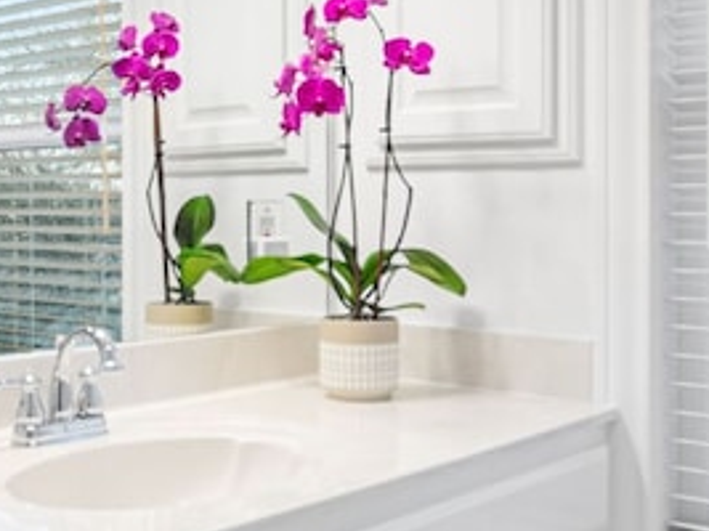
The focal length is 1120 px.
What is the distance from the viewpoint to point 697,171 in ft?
5.86

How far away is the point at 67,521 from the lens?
108 cm

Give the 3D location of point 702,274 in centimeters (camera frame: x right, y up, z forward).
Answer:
(52, -1, 178)

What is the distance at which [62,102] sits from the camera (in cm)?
163

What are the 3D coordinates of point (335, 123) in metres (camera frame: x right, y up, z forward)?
(-0.04, 0.26, 2.05)

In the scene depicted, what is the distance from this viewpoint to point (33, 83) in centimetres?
159

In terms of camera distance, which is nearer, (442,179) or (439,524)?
(439,524)

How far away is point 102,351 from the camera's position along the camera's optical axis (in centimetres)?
154

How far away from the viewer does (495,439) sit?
1.53 metres

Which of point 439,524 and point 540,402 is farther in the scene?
point 540,402

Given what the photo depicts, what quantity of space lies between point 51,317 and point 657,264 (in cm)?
92

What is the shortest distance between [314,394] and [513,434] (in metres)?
0.42

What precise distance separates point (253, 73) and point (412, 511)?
34.7 inches

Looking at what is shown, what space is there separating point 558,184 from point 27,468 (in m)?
0.95

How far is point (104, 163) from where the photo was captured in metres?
1.70

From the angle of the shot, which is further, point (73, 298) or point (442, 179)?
point (442, 179)

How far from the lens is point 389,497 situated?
4.34 ft

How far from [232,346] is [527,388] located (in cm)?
49

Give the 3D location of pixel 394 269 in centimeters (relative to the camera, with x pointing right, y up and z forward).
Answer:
(6, -1, 192)

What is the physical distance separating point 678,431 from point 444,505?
56 centimetres

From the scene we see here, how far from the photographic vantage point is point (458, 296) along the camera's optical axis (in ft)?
6.29
